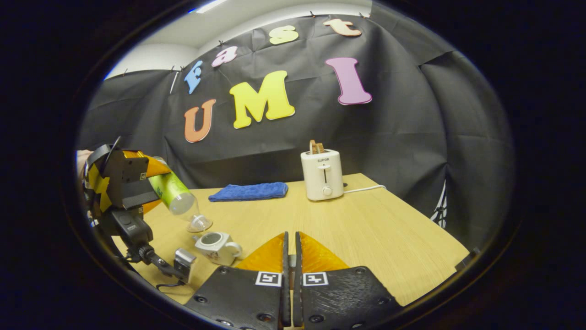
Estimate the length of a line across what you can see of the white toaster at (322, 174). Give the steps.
Real span ≈ 12.2 cm
Endpoints: (303, 177), (341, 172)
Apparent span = sqrt((341 - 303)^2 + (177 - 172)^2) = 38 px
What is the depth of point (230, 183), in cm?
79.3
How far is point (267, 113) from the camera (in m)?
0.679
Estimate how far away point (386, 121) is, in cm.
53.1
